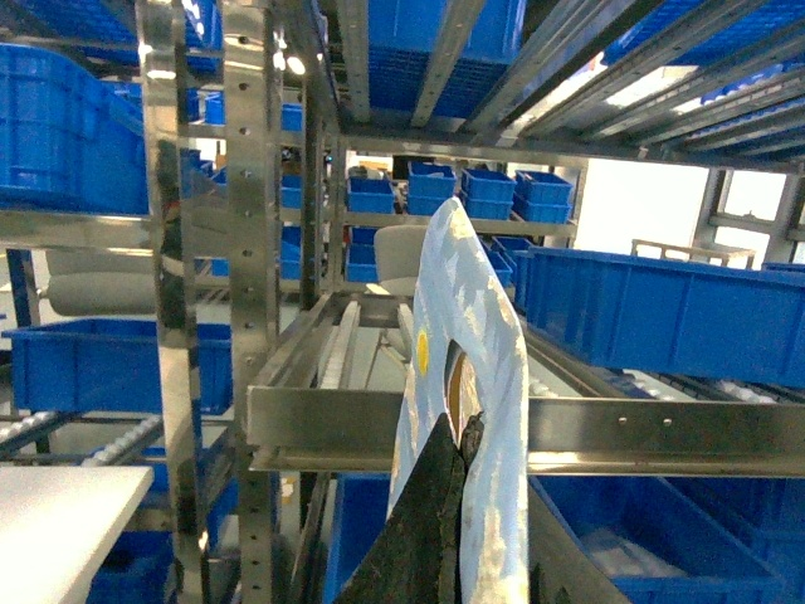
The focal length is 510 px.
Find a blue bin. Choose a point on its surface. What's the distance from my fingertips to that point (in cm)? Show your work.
Where the fingertips would meet: at (457, 426), depth ≈ 10.1 cm
Blue bin: at (621, 311), depth ≈ 74.1 cm
Ahead = object depth − fingertip depth = 74.1 − 10.1 = 64.0 cm
Right of the fingertips ≈ 29.8 cm
Down from the fingertips ≈ -2.3 cm
Straight-line distance = √(ahead² + right² + down²) = √(64.0² + 29.8² + (-2.3)²) = 70.6 cm
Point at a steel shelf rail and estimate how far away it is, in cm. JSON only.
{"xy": [681, 40], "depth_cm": 69.6}
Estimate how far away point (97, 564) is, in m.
0.568
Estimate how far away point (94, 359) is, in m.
1.034
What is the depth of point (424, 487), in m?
0.074
